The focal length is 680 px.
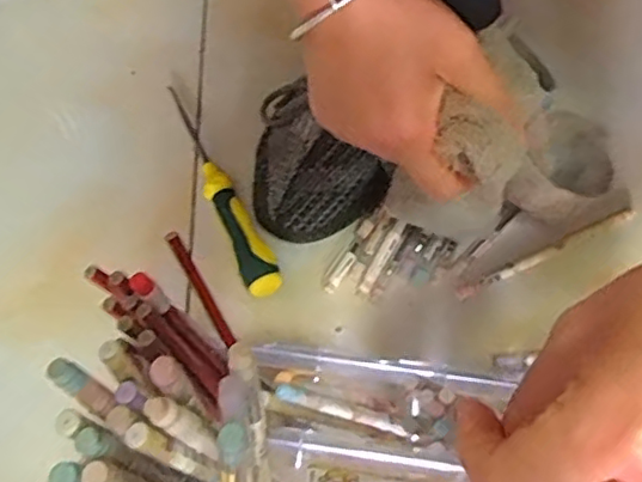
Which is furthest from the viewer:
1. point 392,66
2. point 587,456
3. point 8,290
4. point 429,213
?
point 8,290

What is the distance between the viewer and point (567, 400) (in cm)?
19.0

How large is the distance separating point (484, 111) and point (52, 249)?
35.9 centimetres

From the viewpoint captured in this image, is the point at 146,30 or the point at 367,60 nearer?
the point at 367,60

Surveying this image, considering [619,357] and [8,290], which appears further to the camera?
[8,290]

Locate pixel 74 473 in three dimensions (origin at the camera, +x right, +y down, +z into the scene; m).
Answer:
(-0.075, 0.070, 0.214)

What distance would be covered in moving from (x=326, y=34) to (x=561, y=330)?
0.547 feet

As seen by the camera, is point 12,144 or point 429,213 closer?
point 429,213

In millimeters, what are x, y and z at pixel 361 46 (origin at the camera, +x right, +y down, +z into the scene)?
(18, -88, 301)

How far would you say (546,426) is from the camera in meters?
0.195

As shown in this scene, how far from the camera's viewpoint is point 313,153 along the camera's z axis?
1.612 ft

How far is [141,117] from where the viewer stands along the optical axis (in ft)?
1.845

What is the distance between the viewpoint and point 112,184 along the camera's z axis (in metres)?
0.537

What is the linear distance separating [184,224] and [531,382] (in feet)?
1.140

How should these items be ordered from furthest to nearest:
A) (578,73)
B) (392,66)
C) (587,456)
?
(578,73), (392,66), (587,456)

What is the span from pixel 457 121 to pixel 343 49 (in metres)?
0.061

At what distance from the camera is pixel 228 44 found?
0.591 metres

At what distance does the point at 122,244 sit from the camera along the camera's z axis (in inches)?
20.32

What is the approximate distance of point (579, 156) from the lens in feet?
1.744

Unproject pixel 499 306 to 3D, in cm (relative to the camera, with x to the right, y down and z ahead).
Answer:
(12.8, 4.7, 49.2)

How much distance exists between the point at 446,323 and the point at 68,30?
0.413 m

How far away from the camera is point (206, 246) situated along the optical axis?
20.47 inches

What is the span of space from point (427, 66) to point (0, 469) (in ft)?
1.221
